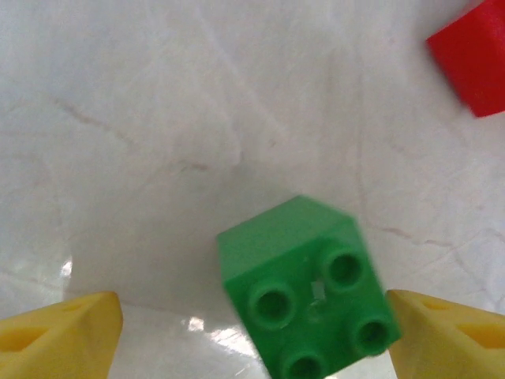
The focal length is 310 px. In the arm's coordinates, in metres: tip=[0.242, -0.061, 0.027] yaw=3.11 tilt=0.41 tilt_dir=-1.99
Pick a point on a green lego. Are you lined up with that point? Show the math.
Green lego: at (301, 282)
Going straight down, the gripper lands at: (250, 307)
Gap right in the picture ≈ 0.006 m
Gap up in the picture ≈ 0.018 m
Picture right, in the arm's axes = (cos(yaw), sin(yaw)) = (cos(3.11), sin(3.11)) = (-1.000, 0.032)
Picture up, in the arm's axes = (-sin(yaw), cos(yaw)) = (-0.032, -1.000)
Move = gap right · picture right + gap up · picture up = 0.006 · (-1.000, 0.032) + 0.018 · (-0.032, -1.000) = (-0.007, -0.018) m
New position = tip + move = (0.242, -0.061) + (-0.007, -0.018) = (0.235, -0.079) m
Distance to move = √((-0.007)² + (-0.018)²) = 0.019 m
Lined up (within 0.02 m)? 0.019 < 0.02, so yes
